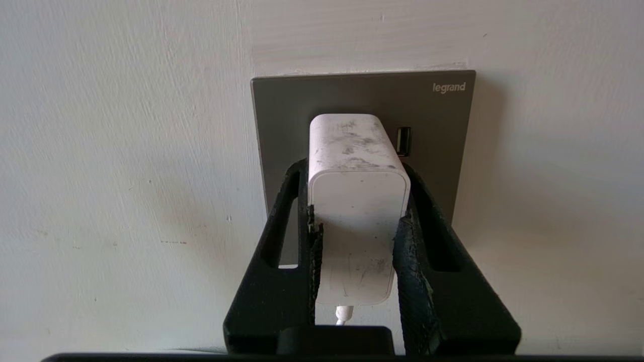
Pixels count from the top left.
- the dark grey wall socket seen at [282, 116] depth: 5.4in
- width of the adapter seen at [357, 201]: 1.1in
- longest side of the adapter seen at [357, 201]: 2.9in
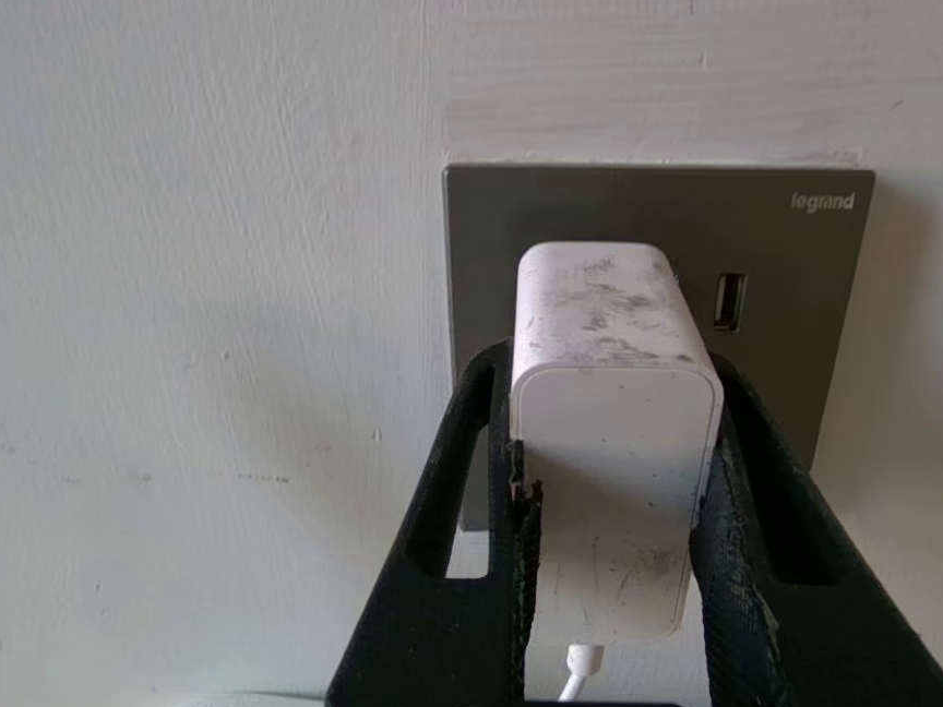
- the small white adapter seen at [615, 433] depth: 4.1in
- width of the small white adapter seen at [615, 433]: 1.1in
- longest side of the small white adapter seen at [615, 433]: 2.9in
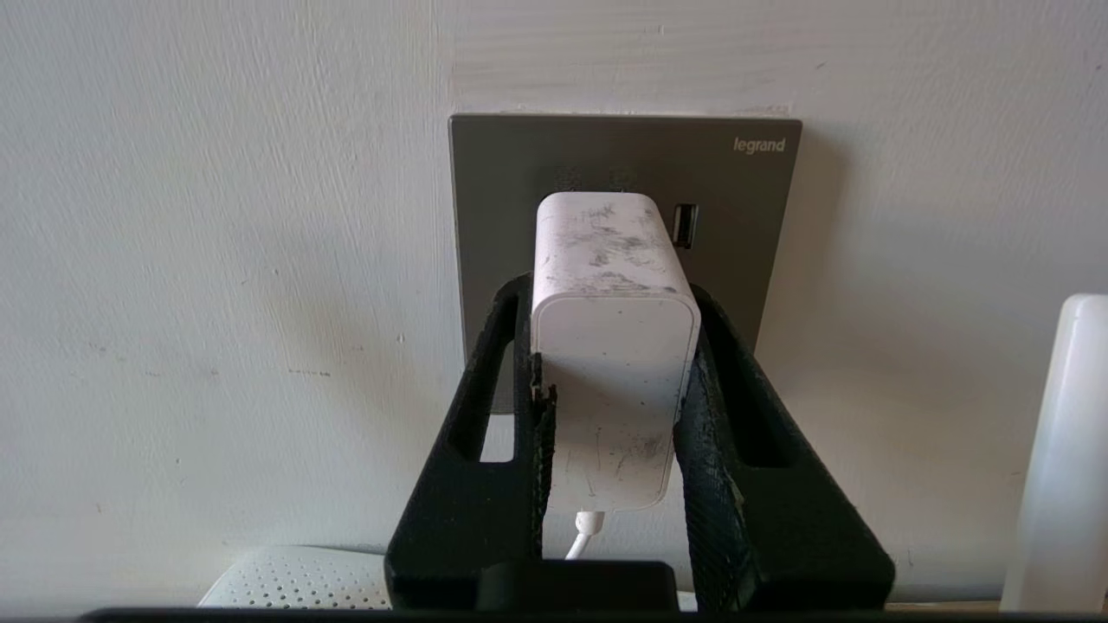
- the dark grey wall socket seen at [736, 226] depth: 6.1in
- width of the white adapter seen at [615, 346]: 1.1in
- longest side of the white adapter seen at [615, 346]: 2.9in
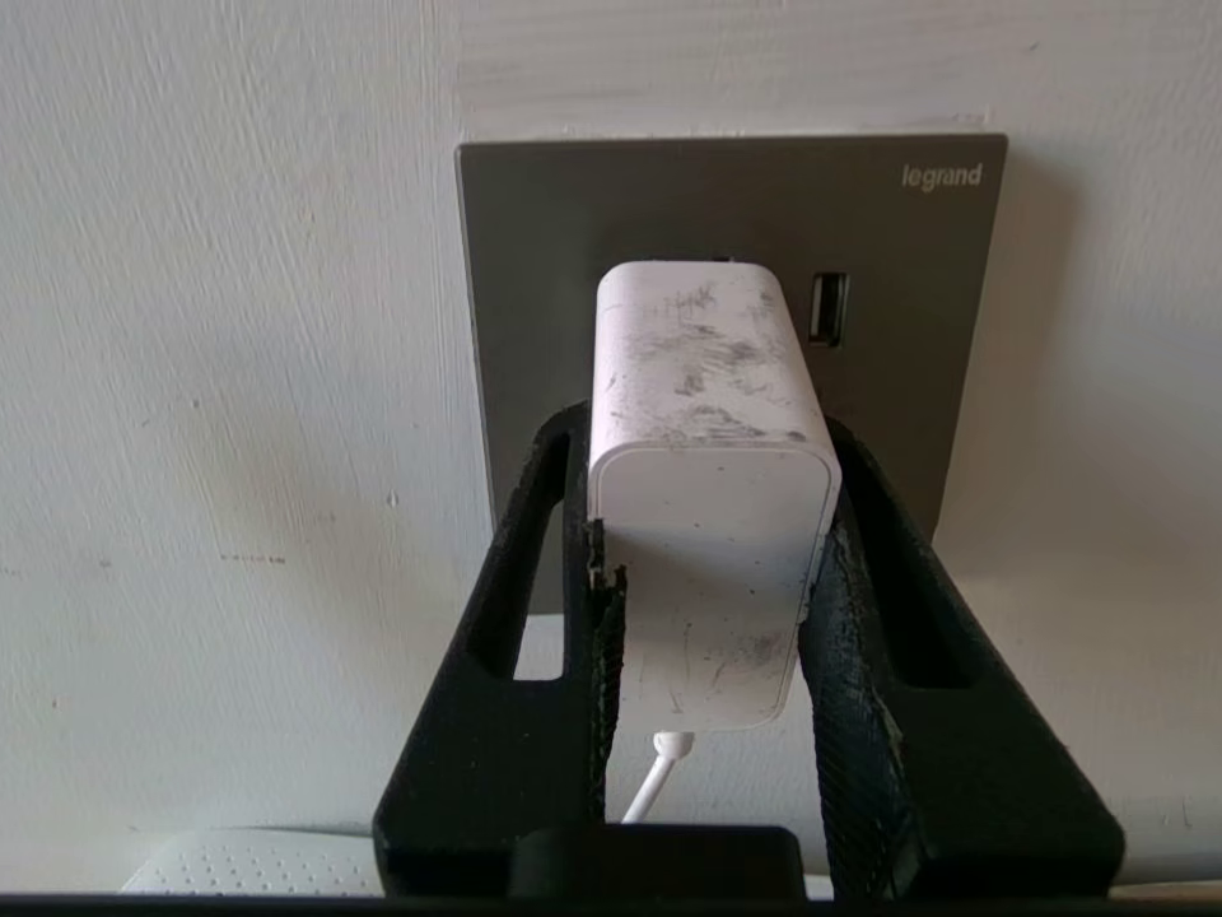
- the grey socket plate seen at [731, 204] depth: 5.5in
